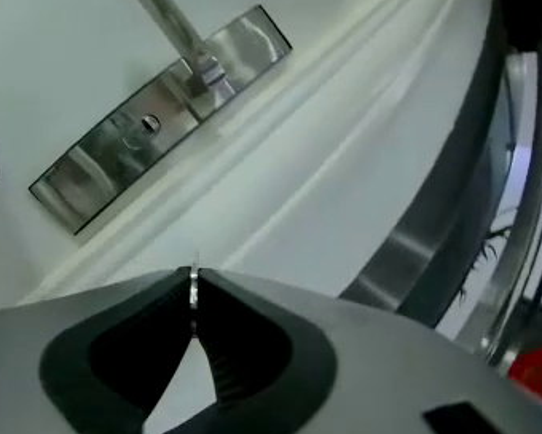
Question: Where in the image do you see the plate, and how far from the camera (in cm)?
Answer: x=161, y=120, 19.8 cm

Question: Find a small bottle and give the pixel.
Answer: small bottle not visible

